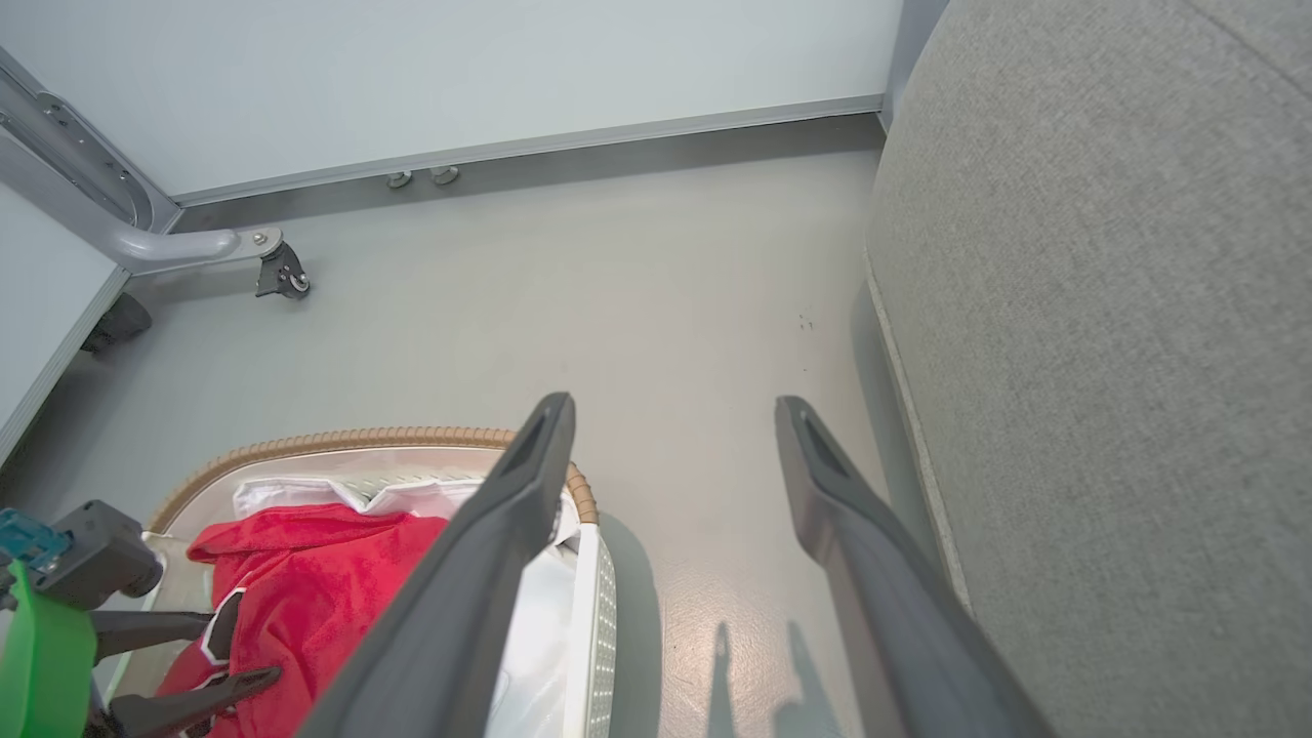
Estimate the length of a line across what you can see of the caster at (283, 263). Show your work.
Real size ≈ 6.4 cm
Edge pixels: (282, 296), (285, 243)
Size in pixels = sqrt((285 - 282)^2 + (296 - 243)^2) = 53 px
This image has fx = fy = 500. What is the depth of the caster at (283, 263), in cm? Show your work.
Distance from the camera = focal length * real size / size in pixels = 500 * 6.4 / 53 = 60.4 cm
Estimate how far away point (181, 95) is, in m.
0.538
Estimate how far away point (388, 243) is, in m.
0.650
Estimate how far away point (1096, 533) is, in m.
0.155
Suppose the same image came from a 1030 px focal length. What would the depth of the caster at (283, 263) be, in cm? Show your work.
Distance from the camera = focal length * real size / size in pixels = 1030 * 6.4 / 53 = 124.4 cm
